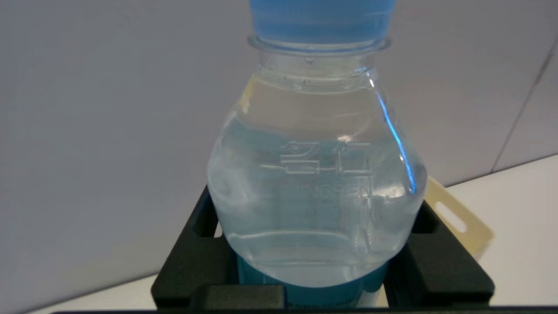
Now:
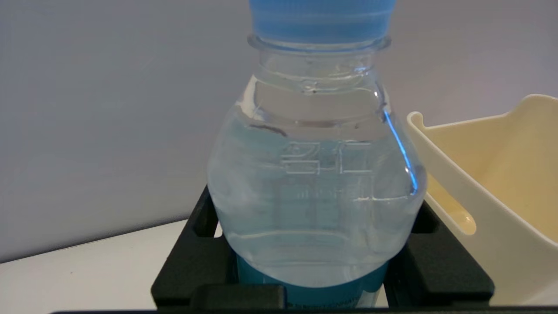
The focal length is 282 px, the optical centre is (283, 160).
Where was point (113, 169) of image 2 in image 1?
[164, 231]
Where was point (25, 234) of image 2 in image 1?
[109, 274]
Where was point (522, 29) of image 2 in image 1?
[423, 121]
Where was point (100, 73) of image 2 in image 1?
[161, 181]
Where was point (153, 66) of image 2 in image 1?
[189, 174]
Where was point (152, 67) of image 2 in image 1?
[189, 174]
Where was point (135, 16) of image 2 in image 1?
[180, 153]
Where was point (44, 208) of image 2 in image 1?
[122, 257]
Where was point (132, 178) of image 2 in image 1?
[174, 235]
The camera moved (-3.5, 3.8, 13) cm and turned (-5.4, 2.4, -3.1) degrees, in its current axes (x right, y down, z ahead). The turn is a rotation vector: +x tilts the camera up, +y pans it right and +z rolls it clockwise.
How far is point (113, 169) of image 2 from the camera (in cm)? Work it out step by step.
Same point in image 1: (164, 231)
Lens distortion: small
Without the rotation = (164, 231) rotated by (5.4, -2.4, 3.1) degrees = (149, 198)
Parallax in x = 149 - 113 = 36 px
Pixels from centre = 149 - 283 = -134 px
Depth = (focal length * move right - pixels from centre * move ahead) / parallax = (282 * (-3.5) - (-134) * 13) / 36 = (-987 - (-1742)) / 36 = 755 / 36 = 21.0 cm
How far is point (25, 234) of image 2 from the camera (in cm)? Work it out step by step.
Same point in image 1: (109, 274)
Lens distortion: small
Without the rotation = (109, 274) rotated by (5.4, -2.4, 3.1) degrees = (93, 237)
Parallax in x = 93 - 25 = 68 px
Pixels from centre = 93 - 283 = -190 px
Depth = (focal length * move right - pixels from centre * move ahead) / parallax = (282 * (-3.5) - (-190) * 13) / 68 = (-987 - (-2470)) / 68 = 1483 / 68 = 21.8 cm
